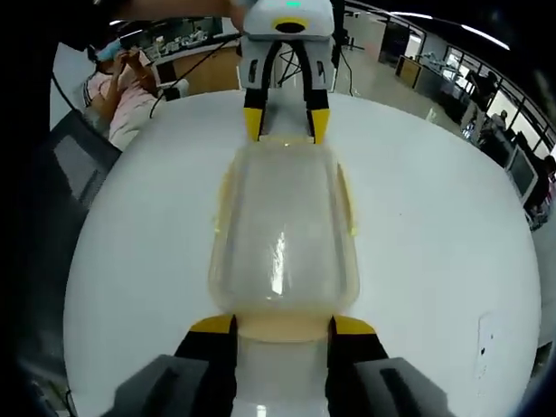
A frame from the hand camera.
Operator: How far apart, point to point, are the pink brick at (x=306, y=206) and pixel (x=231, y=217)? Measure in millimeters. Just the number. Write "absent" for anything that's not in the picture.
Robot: absent
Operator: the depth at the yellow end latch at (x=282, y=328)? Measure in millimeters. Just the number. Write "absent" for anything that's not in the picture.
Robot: 109
